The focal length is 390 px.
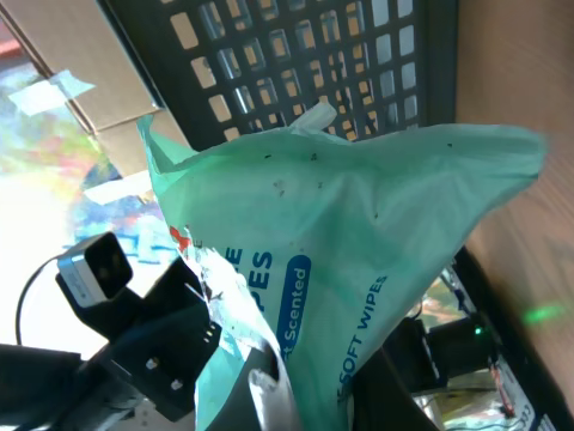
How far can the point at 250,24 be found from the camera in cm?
30.9

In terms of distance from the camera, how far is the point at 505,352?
1.433ft

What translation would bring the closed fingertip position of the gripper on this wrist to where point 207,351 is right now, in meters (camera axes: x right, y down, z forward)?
(-0.058, 0.057, 0.170)

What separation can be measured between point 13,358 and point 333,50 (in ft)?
1.120

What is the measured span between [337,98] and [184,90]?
0.466 feet

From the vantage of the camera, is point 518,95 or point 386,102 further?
point 386,102

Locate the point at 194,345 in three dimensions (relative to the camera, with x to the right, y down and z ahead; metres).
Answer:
(-0.061, 0.086, 0.259)

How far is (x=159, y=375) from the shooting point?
0.248m

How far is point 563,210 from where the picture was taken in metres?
0.276

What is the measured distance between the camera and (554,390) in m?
0.379

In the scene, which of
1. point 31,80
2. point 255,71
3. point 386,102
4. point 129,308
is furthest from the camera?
point 31,80

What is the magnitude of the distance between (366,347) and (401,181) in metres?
0.035

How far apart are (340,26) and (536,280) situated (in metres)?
0.291

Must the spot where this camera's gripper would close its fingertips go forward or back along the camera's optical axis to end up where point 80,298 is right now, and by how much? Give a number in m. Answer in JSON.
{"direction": "forward", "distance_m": 0.185}

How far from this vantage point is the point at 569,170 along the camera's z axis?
0.834 ft

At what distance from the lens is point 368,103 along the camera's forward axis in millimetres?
383

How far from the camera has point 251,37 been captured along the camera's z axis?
0.315m

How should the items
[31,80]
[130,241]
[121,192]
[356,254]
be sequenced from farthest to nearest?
[130,241] > [121,192] > [31,80] > [356,254]

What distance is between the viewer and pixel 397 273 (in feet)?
0.253

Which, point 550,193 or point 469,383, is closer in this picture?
point 550,193

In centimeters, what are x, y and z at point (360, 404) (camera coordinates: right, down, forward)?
(1.1, 2.9, 5.9)

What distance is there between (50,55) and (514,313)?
0.872 metres

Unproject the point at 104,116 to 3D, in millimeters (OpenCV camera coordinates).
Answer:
(-378, -206, 822)

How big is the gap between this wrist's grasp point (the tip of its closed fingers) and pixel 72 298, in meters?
0.243

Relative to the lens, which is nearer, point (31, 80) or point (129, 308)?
point (129, 308)

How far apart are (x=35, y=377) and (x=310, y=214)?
0.296 m

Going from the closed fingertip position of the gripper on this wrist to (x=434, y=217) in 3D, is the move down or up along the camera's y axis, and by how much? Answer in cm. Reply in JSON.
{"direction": "up", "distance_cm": 3.4}
